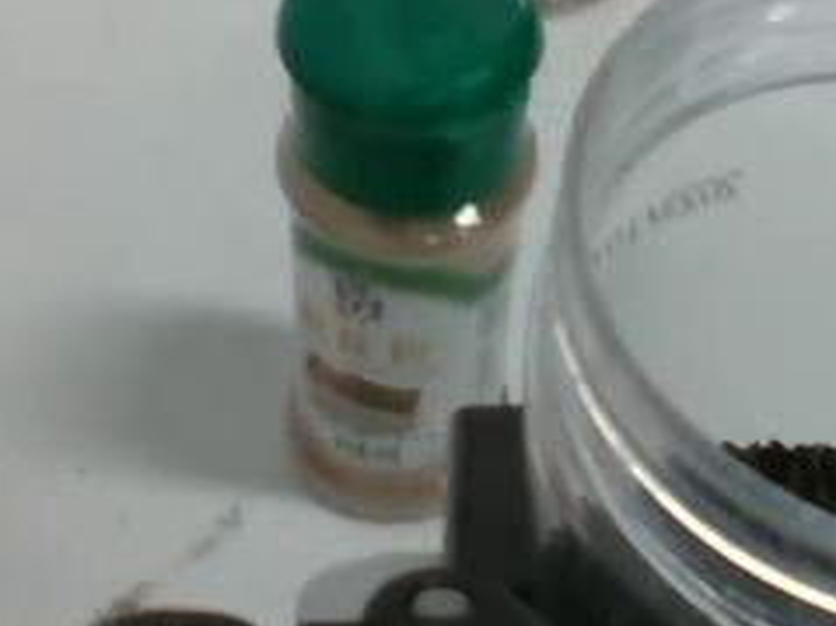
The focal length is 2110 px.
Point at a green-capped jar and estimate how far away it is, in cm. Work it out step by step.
Location: (407, 26)
Opposite edges: (295, 225), (515, 225)
Apparent size = 515 - 295 = 220 px
Physical size ≈ 3.2 cm
Depth = focal length * physical size / apparent size = 2110 * 3.2 / 220 = 30.7 cm
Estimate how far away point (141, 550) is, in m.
0.348
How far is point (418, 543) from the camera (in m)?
0.350
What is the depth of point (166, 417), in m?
0.365
